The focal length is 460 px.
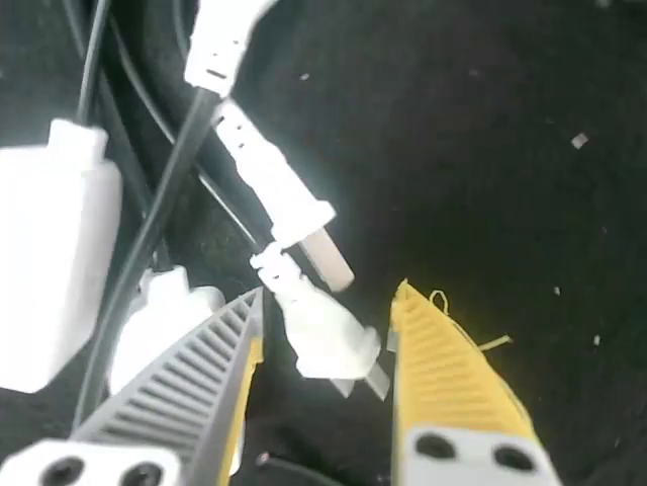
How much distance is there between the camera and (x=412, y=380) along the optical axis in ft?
0.30

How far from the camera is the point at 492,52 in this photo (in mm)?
105

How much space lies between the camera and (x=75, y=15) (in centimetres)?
9.5

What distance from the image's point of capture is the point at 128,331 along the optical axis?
4.34 inches

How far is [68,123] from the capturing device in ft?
0.33

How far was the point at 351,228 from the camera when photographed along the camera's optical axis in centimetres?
11.7

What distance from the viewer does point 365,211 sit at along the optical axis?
11.5cm

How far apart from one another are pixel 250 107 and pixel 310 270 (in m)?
0.04

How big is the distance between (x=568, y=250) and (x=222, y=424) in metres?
0.10

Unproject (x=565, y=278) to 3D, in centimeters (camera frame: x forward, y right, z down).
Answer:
(12.6, 6.9, 1.2)

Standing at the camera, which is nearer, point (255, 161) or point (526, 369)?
point (255, 161)

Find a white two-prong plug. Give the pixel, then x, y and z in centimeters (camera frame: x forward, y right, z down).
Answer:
[326,342], at (10.8, 0.3, 2.5)

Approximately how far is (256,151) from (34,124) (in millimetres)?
51

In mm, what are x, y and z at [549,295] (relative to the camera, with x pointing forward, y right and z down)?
(127, 66, 16)

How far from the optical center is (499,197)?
0.12m

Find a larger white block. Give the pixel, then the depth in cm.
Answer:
(47, 267), 9.6 cm

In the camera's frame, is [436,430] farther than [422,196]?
No

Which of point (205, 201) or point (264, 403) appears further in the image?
point (264, 403)

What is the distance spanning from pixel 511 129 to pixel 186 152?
7.6 cm
